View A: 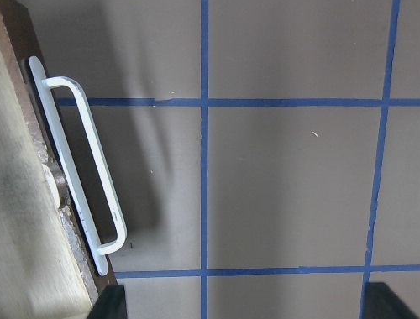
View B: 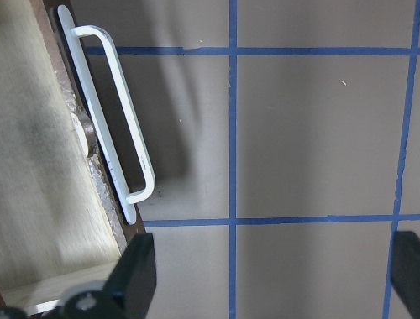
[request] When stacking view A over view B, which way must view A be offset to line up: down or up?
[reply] up
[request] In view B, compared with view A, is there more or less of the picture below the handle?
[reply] more
